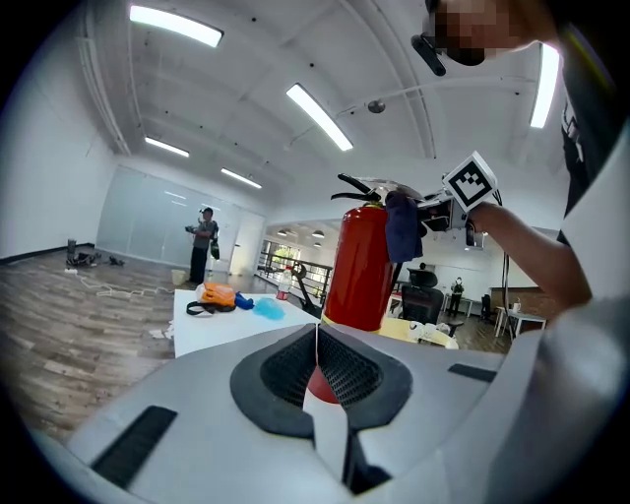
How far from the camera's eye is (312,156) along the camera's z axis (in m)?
3.48

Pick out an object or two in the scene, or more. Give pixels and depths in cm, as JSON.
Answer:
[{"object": "person", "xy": [204, 236], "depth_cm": 277.1}, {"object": "red fire extinguisher", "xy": [359, 265], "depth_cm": 26.8}, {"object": "dark blue cloth", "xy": [402, 225], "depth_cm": 24.0}]

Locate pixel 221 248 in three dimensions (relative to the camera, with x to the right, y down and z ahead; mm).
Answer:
(-3057, -95, 4379)

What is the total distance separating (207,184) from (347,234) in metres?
5.36

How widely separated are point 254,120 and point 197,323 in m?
3.92

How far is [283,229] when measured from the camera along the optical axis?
17.850 feet

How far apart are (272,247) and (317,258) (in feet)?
5.75

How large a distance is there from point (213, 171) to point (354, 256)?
5525mm

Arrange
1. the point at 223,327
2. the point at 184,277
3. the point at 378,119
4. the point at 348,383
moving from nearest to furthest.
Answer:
the point at 348,383
the point at 223,327
the point at 378,119
the point at 184,277

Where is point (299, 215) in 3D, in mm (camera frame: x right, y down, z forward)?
(-504, -1128, 4513)

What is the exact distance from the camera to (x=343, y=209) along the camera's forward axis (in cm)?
352.7

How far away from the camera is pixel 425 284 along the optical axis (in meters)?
1.17

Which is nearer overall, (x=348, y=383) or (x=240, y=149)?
(x=348, y=383)

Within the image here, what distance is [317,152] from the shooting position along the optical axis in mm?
3298

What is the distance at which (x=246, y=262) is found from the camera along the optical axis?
199.64 inches

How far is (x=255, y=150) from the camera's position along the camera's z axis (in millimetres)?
3512

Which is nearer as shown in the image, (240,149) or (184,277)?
(184,277)

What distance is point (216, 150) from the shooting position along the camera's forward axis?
3.32 m
